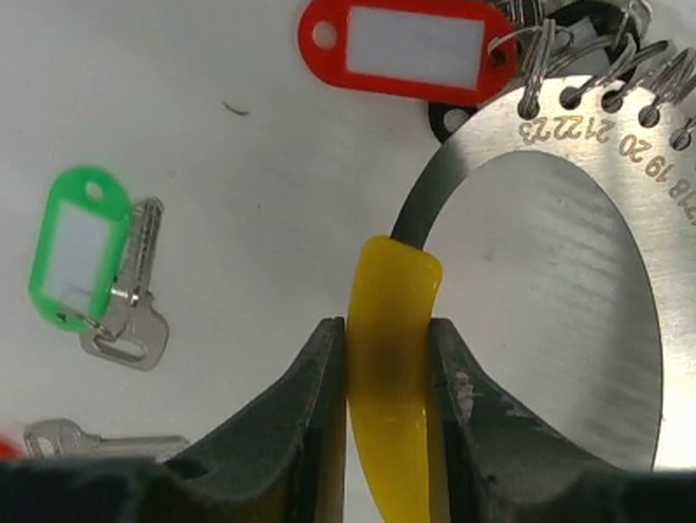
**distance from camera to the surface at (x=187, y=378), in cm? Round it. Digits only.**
20

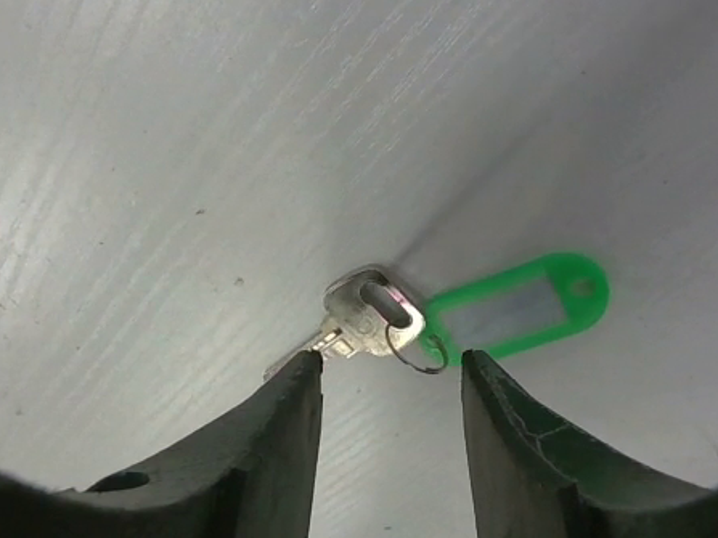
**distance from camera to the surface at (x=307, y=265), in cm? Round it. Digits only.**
16

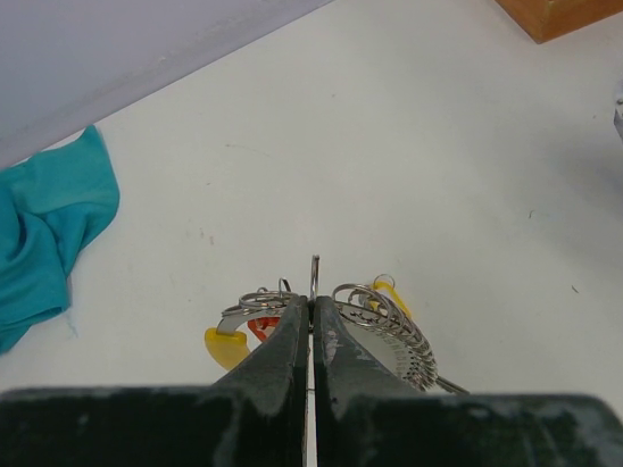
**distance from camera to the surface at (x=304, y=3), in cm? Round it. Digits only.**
59

